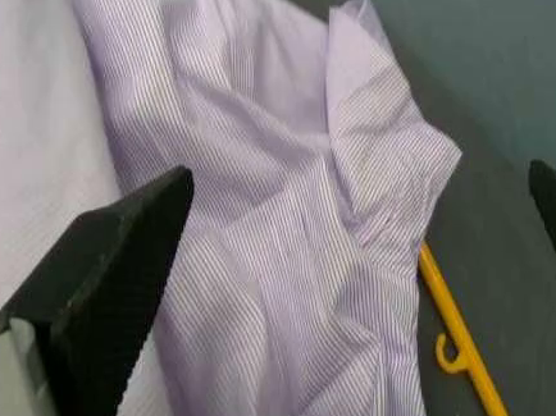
Prompt: Is the distance from the camera to the spot at (437, 266) greater than the distance to the spot at (350, 415)?
Response: Yes

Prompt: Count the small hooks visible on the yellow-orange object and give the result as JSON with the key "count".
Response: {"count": 1}

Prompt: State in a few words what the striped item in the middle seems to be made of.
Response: Thin woven fabric

Prompt: is the spot at (55, 310) more distant from the lens than the spot at (351, 233)
Response: No

Prompt: How far back from the lens is the spot at (286, 366)?
Response: 216 millimetres

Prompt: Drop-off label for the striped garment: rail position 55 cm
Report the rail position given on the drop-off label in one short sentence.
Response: The rail position on the label is 55 cm.

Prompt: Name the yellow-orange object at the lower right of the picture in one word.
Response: Hanger

Prompt: Need to know the nearer one: the point at pixel (361, 115) or the spot at (132, 307).
Response: The spot at (132, 307)

